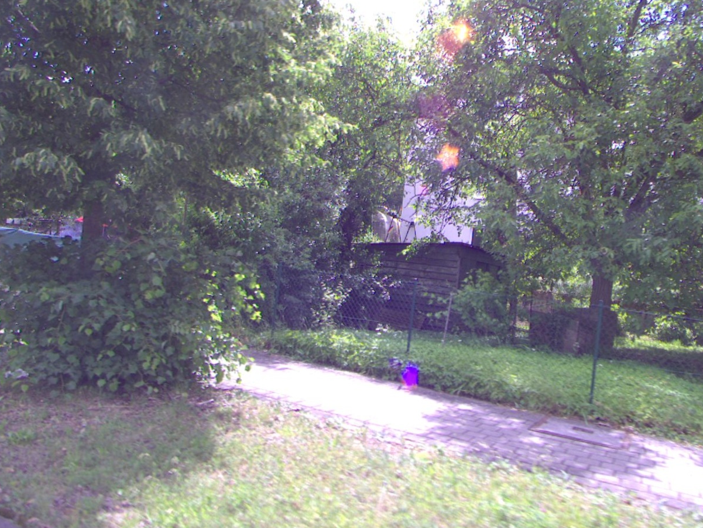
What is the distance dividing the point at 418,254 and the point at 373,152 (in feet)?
10.1

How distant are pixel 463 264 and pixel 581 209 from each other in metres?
5.75

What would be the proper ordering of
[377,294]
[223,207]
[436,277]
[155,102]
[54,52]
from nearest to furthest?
1. [54,52]
2. [155,102]
3. [223,207]
4. [377,294]
5. [436,277]

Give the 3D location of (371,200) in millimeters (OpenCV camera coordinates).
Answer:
(530, -1546, 14850)

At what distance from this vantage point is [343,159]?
612 inches

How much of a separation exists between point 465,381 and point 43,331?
4481 mm

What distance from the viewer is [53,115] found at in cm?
476

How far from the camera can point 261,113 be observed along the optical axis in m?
5.02

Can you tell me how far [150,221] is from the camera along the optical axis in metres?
5.52

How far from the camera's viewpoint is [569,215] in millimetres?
9403

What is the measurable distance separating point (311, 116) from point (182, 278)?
196 centimetres

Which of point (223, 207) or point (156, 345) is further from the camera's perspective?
point (223, 207)

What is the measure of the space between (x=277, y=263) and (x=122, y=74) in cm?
507

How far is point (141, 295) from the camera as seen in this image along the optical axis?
17.9ft

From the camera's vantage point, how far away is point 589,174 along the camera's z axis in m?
10.5

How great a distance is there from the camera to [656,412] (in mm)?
6025

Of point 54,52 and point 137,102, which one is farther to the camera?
point 137,102

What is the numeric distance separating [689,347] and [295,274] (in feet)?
44.4

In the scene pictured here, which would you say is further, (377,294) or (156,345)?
(377,294)

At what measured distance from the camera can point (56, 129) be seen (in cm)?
471

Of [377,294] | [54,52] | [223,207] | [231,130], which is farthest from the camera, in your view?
[377,294]

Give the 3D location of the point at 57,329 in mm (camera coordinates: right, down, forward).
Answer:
(-2366, 518, 4931)

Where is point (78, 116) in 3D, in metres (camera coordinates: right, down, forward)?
(-2.06, -1.07, 4.65)
